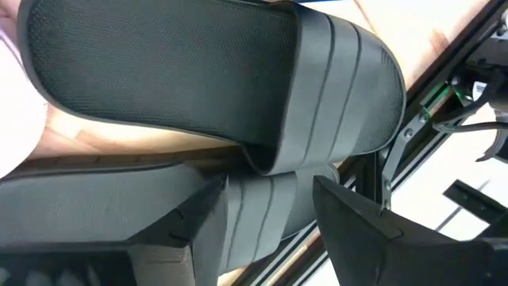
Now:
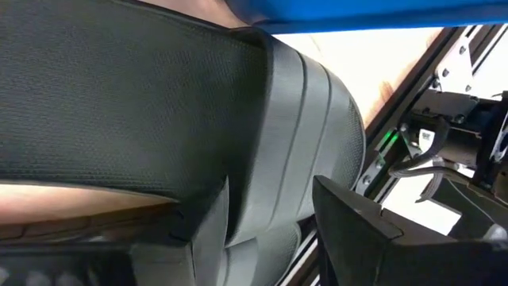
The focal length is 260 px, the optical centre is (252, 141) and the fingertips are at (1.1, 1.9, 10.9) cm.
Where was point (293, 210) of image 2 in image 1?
[324, 152]
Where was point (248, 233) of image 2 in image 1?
[284, 168]
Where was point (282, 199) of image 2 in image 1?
[314, 143]
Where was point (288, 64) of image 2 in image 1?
[316, 30]
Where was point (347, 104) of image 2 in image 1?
[379, 58]
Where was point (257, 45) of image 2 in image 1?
[290, 15]
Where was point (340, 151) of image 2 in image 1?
[372, 103]
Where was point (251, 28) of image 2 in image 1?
[285, 1]
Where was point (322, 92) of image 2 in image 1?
[351, 50]
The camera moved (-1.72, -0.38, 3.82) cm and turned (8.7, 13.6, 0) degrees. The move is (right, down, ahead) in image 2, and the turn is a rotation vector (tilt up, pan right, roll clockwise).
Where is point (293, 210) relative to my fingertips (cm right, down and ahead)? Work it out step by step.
Same point in image 1: (324, 152)
Lens distortion: small
Without the rotation = (324, 152) rotated by (-8.7, -13.6, 0) degrees = (261, 191)
Shift in x = 261 − 293 = -32 px
Pixels from centre = 261 − 252 = 9 px
Depth = (focal length × move right − pixels from centre × move ahead) ÷ shift = (260 × (-1.72) − 9 × 3.82) ÷ (-32) = (-447.2 − 34.38) ÷ (-32) = -481.58 ÷ (-32) = 15.0 cm
Right of the camera = (x − centre x) × depth ÷ focal length = (293 − 252) × 15.0 ÷ 260 = 2.4 cm
Down from the camera = (y − centre y) × depth ÷ focal length = (210 − 141) × 15.0 ÷ 260 = 4.0 cm
From the fingertips = (right, down, depth) − fingertips = (2.4, 4.0, 15.0) − (1.1, 1.9, 10.9) = (1.3, 2.1, 4.1) cm
If I closed now, would that point be between the fingertips? no
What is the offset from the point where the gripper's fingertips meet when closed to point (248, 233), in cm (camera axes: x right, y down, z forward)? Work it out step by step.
Same point in image 1: (284, 168)
Lens distortion: small
Without the rotation = (284, 168) rotated by (-8.7, -13.6, 0) degrees = (222, 209)
Shift in x = 222 − 248 = -26 px
Pixels from centre = 222 − 252 = -30 px
Depth = (focal length × move right − pixels from centre × move ahead) ÷ shift = (260 × (-1.72) − (-30) × 3.82) ÷ (-26) = (-447.2 − (-114.6)) ÷ (-26) = -332.6 ÷ (-26) = 12.8 cm
Right of the camera = (x − centre x) × depth ÷ focal length = (248 − 252) × 12.8 ÷ 260 = -0.2 cm
Down from the camera = (y − centre y) × depth ÷ focal length = (233 − 141) × 12.8 ÷ 260 = 4.5 cm
From the fingertips = (right, down, depth) − fingertips = (-0.2, 4.5, 12.8) − (1.1, 1.9, 10.9) = (-1.3, 2.6, 1.9) cm
If I closed now, would that point be between the fingertips? no
